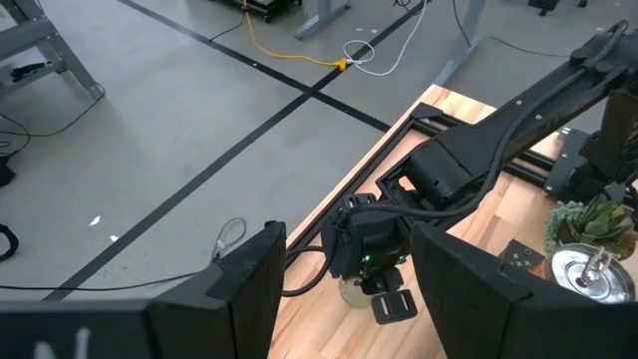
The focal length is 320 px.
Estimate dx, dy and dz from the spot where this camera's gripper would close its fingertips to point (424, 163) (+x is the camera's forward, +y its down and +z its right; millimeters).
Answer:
(204, -38, 90)

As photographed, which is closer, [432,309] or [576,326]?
[576,326]

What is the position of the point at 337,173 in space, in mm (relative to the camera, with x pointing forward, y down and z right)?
(1810, -55, 88)

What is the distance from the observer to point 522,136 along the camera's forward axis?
0.295 m

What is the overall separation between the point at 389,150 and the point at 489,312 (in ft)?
2.290

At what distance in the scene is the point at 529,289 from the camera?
0.062 meters

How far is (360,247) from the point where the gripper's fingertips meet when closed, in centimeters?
22.0

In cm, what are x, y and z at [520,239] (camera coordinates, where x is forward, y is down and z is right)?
(59.7, 10.6, 37.1)

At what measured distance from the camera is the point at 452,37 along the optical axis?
102.92 inches

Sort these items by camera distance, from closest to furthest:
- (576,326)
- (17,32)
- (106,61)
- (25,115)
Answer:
(576,326), (17,32), (25,115), (106,61)

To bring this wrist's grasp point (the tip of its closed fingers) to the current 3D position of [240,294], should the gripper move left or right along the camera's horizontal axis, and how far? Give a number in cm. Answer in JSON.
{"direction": "left", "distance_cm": 2.6}

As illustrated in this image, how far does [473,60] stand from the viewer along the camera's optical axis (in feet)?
7.786

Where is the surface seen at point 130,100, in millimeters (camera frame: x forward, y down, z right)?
(2275, -587, -1361)

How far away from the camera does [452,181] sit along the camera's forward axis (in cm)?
29.5

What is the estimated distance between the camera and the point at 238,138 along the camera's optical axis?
6.582ft

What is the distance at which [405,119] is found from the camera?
79.1cm

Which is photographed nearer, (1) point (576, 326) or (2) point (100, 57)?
(1) point (576, 326)

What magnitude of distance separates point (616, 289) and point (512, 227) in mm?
299

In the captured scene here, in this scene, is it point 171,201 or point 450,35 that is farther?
point 450,35

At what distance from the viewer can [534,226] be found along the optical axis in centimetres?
61.1

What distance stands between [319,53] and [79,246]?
2046 mm

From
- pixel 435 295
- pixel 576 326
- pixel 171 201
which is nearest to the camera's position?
pixel 576 326

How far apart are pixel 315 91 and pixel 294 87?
15.8cm

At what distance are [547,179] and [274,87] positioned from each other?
196.2 centimetres

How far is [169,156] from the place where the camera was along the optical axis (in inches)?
76.32

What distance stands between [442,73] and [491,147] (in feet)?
7.262

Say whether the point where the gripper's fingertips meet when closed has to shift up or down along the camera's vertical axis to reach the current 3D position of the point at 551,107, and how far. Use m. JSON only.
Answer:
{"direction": "up", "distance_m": 0.089}
